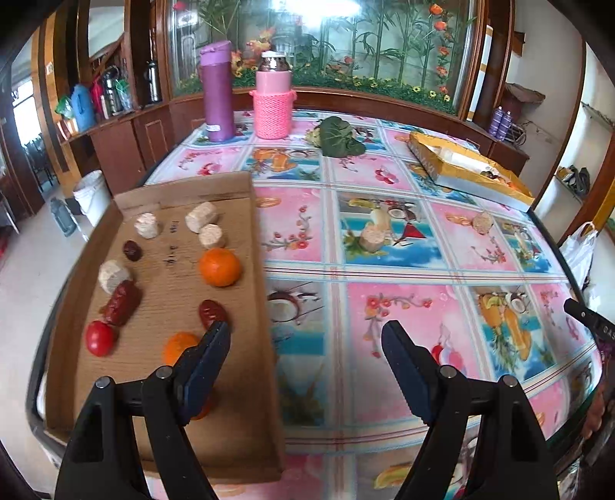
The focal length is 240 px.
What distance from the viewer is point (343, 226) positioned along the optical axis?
272 millimetres

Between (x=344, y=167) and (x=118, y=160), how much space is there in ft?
5.088

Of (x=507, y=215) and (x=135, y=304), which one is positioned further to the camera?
(x=507, y=215)

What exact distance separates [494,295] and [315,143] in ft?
1.282

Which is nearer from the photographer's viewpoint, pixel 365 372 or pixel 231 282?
pixel 365 372

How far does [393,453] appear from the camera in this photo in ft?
0.388

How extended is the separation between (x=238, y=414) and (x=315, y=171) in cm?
33.3

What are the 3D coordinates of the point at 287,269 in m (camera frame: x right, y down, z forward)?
(-0.018, 0.010, 0.227)

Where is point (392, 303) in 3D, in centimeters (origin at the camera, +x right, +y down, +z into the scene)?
(8.0, 4.1, 20.7)

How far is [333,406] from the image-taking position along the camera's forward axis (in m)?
0.146

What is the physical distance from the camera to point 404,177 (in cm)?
36.5

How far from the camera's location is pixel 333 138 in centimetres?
38.3

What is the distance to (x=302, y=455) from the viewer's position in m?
0.120

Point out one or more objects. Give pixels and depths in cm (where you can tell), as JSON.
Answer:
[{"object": "brown cardboard tray", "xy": [246, 385], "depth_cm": 15.0}, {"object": "green leafy vegetable", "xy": [338, 137], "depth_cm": 38.6}, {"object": "red tomato", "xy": [99, 337]}, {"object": "yellow box", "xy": [467, 169]}, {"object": "purple flask", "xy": [218, 90], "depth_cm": 35.5}, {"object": "pink knitted bottle", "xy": [272, 100], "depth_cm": 37.0}]

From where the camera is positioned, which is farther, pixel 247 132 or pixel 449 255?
pixel 247 132

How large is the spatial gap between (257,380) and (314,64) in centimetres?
143.8

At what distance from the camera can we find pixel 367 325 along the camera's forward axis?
191mm

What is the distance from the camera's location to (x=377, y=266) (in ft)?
0.769
